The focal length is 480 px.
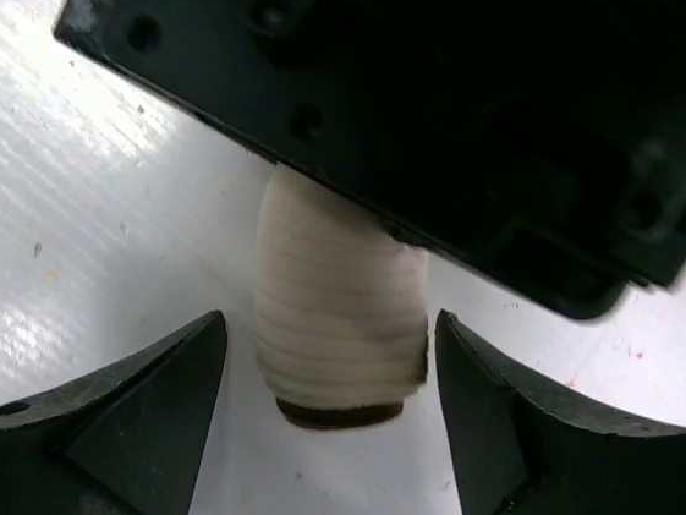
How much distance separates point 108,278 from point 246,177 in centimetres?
5.2

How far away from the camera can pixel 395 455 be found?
0.565ft

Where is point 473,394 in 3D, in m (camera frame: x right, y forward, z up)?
(0.027, 0.099, -0.028)

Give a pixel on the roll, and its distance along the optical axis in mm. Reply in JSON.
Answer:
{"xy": [338, 312], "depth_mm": 124}

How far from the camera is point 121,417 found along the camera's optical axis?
0.266 feet

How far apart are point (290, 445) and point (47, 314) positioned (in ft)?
0.28

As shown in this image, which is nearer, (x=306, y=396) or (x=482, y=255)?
(x=482, y=255)

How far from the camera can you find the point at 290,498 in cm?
16.0

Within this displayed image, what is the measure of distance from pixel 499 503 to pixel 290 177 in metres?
0.09

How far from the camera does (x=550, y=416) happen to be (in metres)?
0.07

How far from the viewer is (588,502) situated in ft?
0.18

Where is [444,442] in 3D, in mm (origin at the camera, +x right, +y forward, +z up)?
(38, 179, -70)

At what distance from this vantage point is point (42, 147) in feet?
0.45

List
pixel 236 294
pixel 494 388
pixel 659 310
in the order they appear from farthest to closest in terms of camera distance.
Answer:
pixel 659 310 > pixel 236 294 > pixel 494 388

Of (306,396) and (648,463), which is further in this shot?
(306,396)

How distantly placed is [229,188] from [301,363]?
6.3 cm

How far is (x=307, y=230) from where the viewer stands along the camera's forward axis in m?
0.12

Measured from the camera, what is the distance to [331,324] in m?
0.12
